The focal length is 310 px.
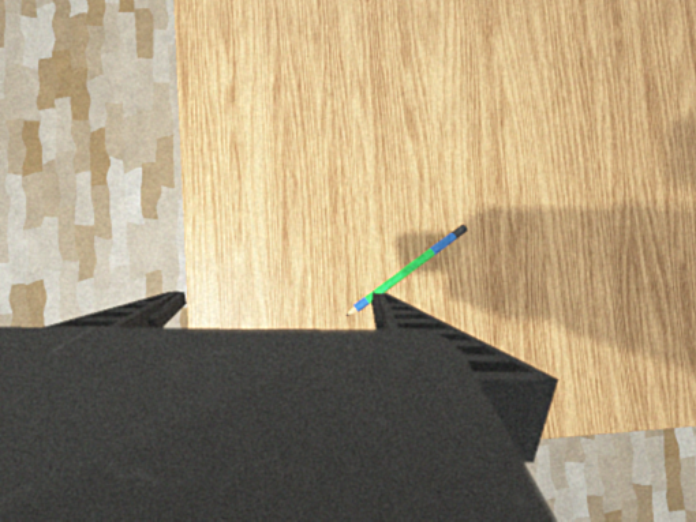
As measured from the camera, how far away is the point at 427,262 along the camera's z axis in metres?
0.316

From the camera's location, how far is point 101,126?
1.062 m

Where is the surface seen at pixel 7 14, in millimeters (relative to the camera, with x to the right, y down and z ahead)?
(-1162, -843, 1069)

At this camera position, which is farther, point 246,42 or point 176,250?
point 176,250

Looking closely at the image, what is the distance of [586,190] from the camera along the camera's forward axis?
324mm

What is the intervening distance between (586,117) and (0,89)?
1.654 metres

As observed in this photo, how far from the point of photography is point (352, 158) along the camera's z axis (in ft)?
1.044

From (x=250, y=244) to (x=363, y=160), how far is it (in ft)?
0.466

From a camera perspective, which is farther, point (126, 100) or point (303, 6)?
point (126, 100)

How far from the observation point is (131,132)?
1064 mm

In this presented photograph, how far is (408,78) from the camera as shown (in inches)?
12.73

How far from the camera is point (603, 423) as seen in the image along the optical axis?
314mm

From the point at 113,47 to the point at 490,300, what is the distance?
1438 mm

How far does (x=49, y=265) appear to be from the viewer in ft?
3.406

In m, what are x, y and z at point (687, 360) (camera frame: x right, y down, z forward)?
(0.343, 0.101, 0.319)

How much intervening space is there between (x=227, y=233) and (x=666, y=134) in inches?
18.30
